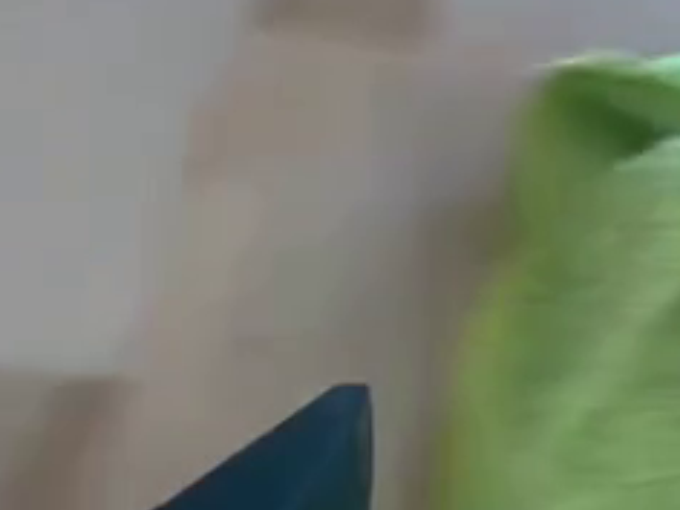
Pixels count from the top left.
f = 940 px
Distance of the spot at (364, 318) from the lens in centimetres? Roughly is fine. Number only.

14

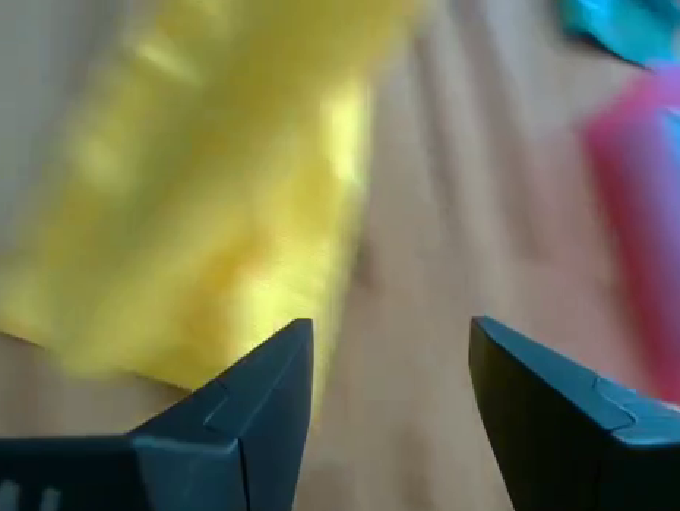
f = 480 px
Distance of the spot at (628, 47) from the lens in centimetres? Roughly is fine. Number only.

46

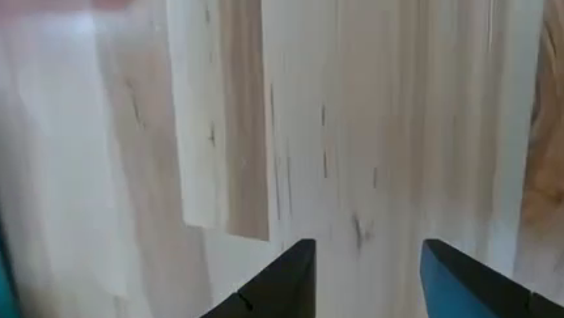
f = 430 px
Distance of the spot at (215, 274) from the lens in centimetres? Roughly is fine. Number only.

18

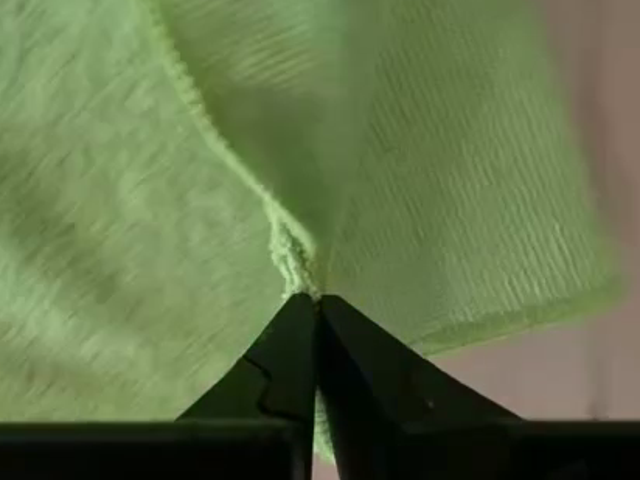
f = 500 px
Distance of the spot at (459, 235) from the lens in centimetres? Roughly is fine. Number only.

15

